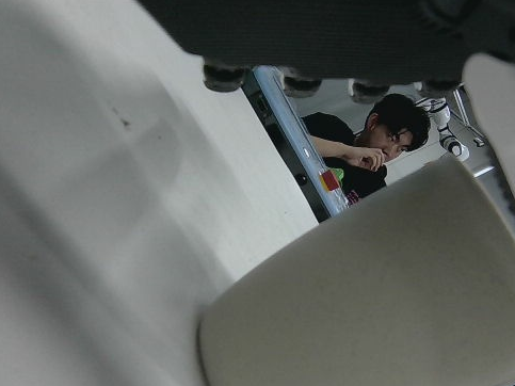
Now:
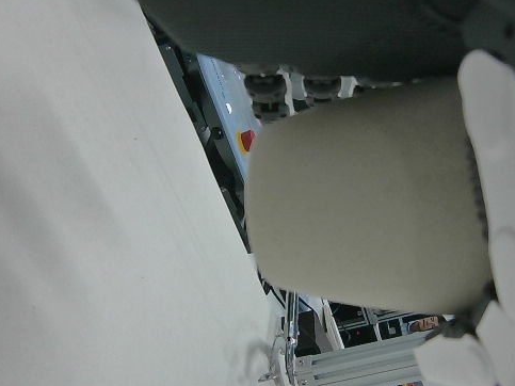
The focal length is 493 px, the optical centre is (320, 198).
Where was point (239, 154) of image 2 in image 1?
[323, 191]
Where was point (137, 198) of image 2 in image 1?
hidden
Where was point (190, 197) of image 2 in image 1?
hidden
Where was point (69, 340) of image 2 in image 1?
out of view
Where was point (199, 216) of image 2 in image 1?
hidden
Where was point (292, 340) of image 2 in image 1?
hidden
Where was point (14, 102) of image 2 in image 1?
[240, 215]
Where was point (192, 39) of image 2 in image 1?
on the gripper
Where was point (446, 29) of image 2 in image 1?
on the gripper
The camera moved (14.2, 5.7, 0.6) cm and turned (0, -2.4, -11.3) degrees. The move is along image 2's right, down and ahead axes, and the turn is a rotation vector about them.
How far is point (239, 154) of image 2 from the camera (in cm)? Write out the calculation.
Same point in image 1: (323, 191)
Lens distortion: small
With the camera's turn undone = (323, 191) rotated by (0, 2.4, 11.3) degrees = (345, 194)
Disparity in x = 345 − 239 = 106 px
Pixels from centre = 345 − 320 = 25 px
Depth = (focal length × move right − pixels from centre × move ahead) ÷ disparity = (493 × 14.2 − 25 × 0.6) ÷ 106 = (7000.6 − 15) ÷ 106 = 6985.6 ÷ 106 = 65.9 cm
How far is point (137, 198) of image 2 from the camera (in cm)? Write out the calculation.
Same point in image 1: hidden, so can't triangulate
Depth by eye ≈ 39.5 cm
